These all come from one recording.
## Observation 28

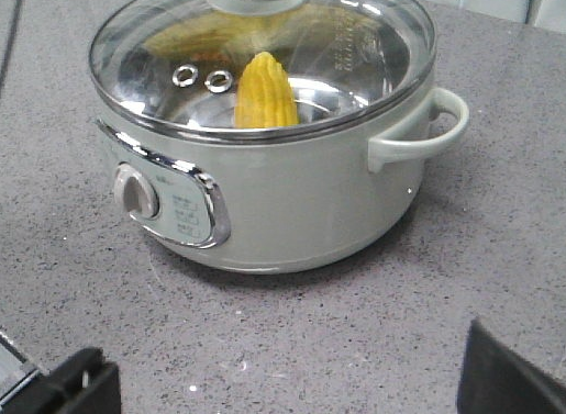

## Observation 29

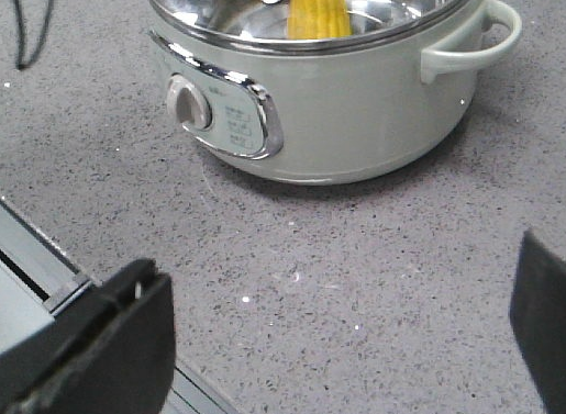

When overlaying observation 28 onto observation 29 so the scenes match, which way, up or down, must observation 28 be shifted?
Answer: up
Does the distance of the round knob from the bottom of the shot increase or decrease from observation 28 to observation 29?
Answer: increase
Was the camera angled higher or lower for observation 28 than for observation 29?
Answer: higher
